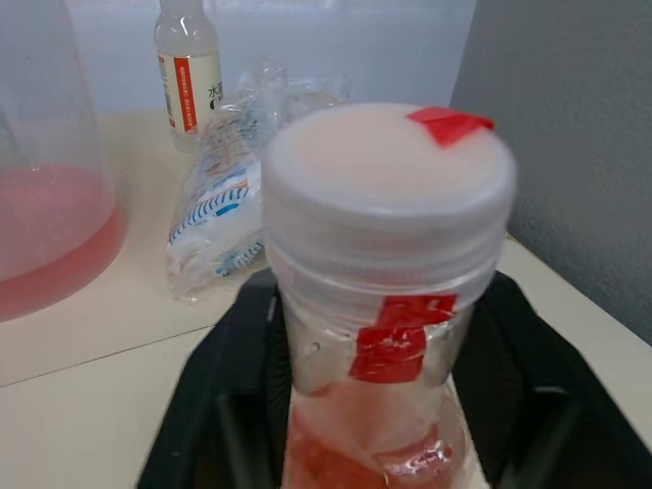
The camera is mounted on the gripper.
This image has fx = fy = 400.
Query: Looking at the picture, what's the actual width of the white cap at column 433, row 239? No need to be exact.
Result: About 4 cm.
